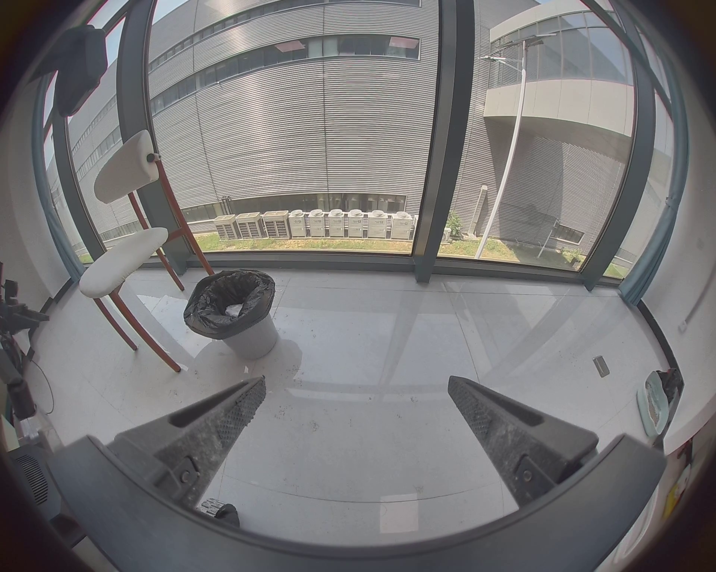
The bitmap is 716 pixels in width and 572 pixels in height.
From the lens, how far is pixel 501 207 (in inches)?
31.15

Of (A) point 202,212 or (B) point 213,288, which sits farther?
(A) point 202,212

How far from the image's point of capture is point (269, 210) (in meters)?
0.888

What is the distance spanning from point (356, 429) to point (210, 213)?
1.224 metres

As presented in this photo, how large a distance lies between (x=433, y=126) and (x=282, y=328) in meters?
1.015

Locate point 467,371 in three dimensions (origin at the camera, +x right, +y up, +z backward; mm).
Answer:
(393, -298, -595)

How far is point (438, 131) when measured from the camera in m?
0.584

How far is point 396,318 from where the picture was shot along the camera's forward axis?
77.6cm

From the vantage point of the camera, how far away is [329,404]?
52.6 centimetres

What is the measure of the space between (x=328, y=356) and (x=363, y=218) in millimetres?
641

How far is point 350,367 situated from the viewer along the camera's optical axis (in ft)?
2.033

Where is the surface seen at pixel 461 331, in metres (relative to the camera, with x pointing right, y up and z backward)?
(0.426, -0.183, -0.723)

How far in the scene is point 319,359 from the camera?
639 millimetres

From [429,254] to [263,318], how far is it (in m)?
0.711

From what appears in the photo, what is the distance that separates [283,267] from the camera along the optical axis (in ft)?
3.306

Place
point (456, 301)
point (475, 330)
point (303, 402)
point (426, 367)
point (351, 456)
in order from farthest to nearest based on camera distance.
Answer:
point (456, 301) → point (475, 330) → point (426, 367) → point (303, 402) → point (351, 456)

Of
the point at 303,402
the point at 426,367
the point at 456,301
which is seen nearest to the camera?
the point at 303,402

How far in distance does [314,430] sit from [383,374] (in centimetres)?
27.4

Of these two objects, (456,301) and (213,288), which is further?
(456,301)

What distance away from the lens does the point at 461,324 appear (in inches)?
29.54

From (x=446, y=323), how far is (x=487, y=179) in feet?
2.254

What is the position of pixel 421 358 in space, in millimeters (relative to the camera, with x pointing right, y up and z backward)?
(230, -254, -641)

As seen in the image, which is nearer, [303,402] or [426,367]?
[303,402]
